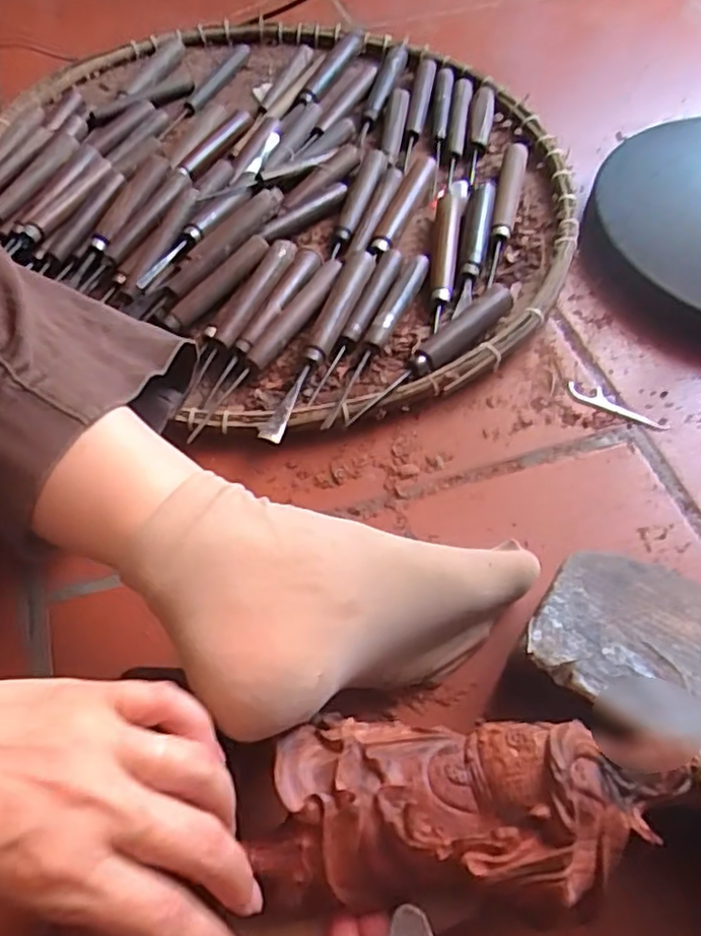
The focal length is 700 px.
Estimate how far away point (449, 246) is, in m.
0.570
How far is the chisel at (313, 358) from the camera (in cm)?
50.8
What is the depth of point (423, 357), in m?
0.490
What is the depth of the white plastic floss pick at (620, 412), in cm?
49.7
